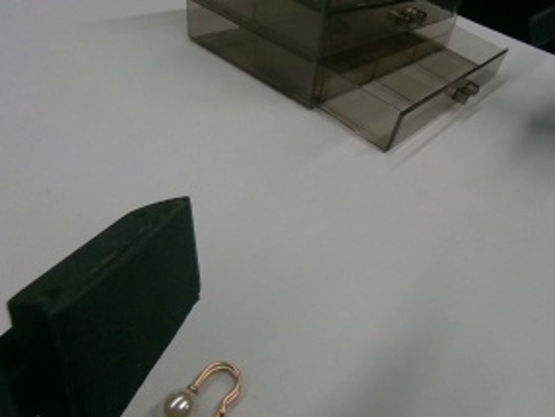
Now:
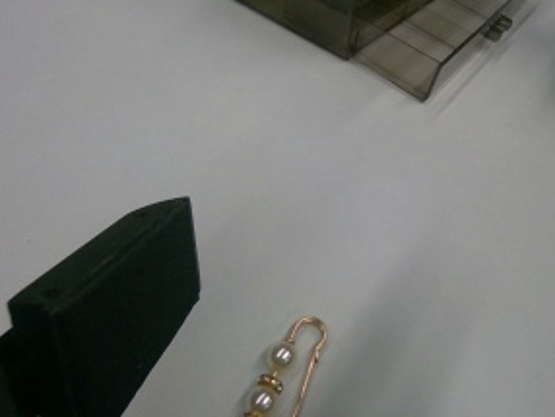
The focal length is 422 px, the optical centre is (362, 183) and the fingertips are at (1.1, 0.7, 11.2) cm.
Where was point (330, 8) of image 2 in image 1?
[297, 57]
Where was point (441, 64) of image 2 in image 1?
[403, 114]
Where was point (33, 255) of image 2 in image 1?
out of view
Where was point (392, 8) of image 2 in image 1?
[362, 66]
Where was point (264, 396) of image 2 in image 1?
out of view
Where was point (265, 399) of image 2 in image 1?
out of view
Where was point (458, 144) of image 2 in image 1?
[419, 194]
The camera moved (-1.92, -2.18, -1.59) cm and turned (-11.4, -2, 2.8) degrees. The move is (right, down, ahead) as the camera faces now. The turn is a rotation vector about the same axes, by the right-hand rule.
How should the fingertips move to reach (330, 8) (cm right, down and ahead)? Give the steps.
Match in image 1: (297, 57)
Lens distortion: small
With the camera's turn undone = (297, 57) rotated by (11.4, 2, -2.8) degrees = (299, -37)
Parallax in y = -37 - 8 = -45 px
Pixels from centre = -37 - 183 = -220 px
Depth = (focal length * move down - pixels from centre * move ahead) / parallax = (422 * (-2.18) - (-220) * (-1.59)) / (-45) = (-919.96 - 349.8) / (-45) = -1269.76 / (-45) = 28.2 cm
Right of the camera = (x - centre x) * depth / focal length = (330 - 362) * 28.2 / 422 = -2.1 cm
Down from the camera = (y - centre y) * depth / focal length = (8 - 183) * 28.2 / 422 = -11.7 cm
From the fingertips = (right, down, depth) - fingertips = (-2.1, -11.7, 28.2) - (1.1, 0.7, 11.2) = (-3.2, -12.4, 17.0) cm
Would closing now pinch that exact spot? no
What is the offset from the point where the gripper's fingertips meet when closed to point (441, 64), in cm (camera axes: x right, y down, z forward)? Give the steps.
Match in image 1: (403, 114)
Lens distortion: small
With the camera's turn undone = (403, 114) rotated by (11.4, 2, -2.8) degrees = (415, 21)
Parallax in y = 21 - 64 = -43 px
Pixels from centre = 21 - 183 = -162 px
Depth = (focal length * move down - pixels from centre * move ahead) / parallax = (422 * (-2.18) - (-162) * (-1.59)) / (-43) = (-919.96 - 257.58) / (-43) = -1177.54 / (-43) = 27.4 cm
Right of the camera = (x - centre x) * depth / focal length = (441 - 362) * 27.4 / 422 = 5.1 cm
Down from the camera = (y - centre y) * depth / focal length = (64 - 183) * 27.4 / 422 = -7.7 cm
From the fingertips = (right, down, depth) - fingertips = (5.1, -7.7, 27.4) - (1.1, 0.7, 11.2) = (4.0, -8.4, 16.2) cm
Would closing now pinch that exact spot? no
